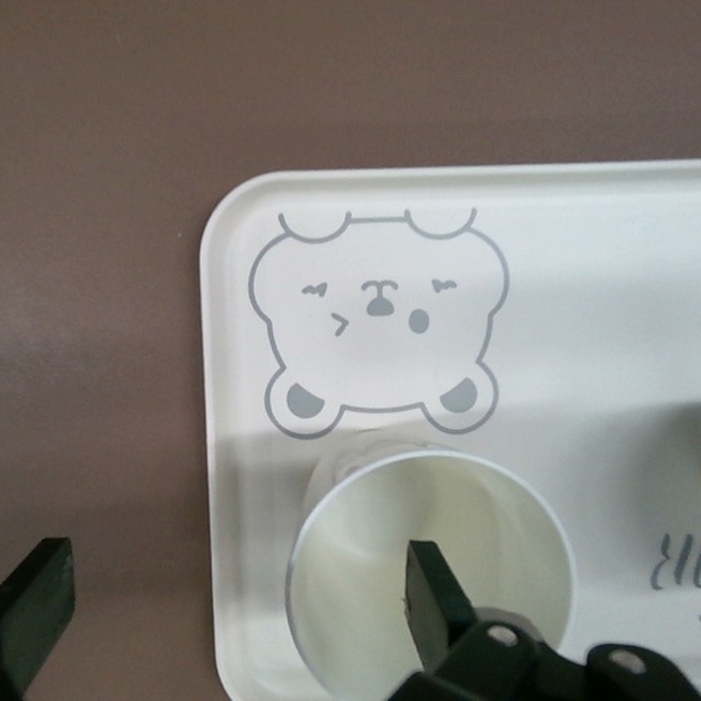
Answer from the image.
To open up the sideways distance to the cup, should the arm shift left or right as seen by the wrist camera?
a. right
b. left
b. left
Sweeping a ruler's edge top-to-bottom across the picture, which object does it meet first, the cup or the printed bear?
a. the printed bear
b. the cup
a. the printed bear
